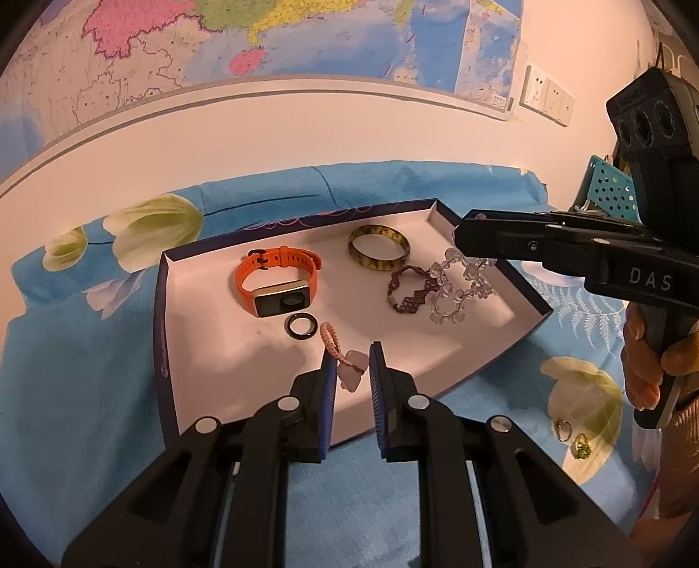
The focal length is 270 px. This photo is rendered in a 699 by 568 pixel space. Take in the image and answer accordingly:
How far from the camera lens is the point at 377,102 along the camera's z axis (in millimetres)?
271

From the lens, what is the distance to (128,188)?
20.9 centimetres

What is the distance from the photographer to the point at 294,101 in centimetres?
23.6

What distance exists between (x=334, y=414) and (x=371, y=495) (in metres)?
0.06

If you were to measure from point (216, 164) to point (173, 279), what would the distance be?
5.25 inches

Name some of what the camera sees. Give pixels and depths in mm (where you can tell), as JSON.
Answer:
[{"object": "black ring", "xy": [301, 327]}, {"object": "purple woven bracelet", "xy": [408, 289]}, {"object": "shallow white tray", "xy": [208, 358], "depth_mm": 164}, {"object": "teal perforated box", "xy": [610, 187]}, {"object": "pale charm", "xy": [349, 372], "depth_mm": 123}, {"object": "mottled bangle", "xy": [379, 247]}]

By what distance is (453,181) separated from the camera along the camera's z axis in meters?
0.38

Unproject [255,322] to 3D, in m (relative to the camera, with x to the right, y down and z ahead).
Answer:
(-0.069, 0.029, 0.190)

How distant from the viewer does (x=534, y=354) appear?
7.62 inches

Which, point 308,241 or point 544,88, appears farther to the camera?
point 544,88

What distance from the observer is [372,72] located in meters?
0.24

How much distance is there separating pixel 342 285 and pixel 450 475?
18.5 cm

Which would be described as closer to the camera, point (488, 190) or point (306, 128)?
point (306, 128)

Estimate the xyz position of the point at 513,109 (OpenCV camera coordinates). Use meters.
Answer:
(0.295, -0.313, 0.345)

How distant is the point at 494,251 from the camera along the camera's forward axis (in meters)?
0.11

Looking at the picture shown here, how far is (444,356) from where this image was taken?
0.19 m

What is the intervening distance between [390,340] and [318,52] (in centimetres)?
28.7

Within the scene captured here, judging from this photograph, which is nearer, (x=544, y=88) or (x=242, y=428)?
(x=242, y=428)
